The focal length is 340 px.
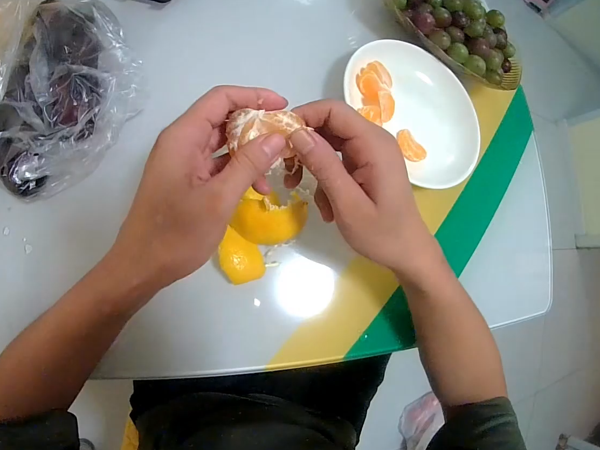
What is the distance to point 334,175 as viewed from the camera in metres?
0.213

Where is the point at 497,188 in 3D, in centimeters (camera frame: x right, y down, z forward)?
(26.4, -5.5, 38.9)

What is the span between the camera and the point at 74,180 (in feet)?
0.814

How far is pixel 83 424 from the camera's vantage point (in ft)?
2.554

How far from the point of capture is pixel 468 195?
375 mm

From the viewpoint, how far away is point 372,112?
31.0 cm

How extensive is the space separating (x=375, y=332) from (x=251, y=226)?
16.6 centimetres

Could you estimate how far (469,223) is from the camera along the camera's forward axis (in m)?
0.371

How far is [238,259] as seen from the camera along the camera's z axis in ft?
0.898

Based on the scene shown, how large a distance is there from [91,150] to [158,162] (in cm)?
11.1

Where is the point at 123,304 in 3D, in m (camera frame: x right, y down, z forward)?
(-0.101, 0.044, 0.170)

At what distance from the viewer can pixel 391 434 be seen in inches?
42.21

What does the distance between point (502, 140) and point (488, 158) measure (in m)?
0.051

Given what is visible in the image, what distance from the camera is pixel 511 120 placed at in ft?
1.373

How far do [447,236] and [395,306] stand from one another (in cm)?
10.6

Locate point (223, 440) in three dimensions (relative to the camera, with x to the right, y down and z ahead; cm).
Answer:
(-8.4, 24.4, 31.5)
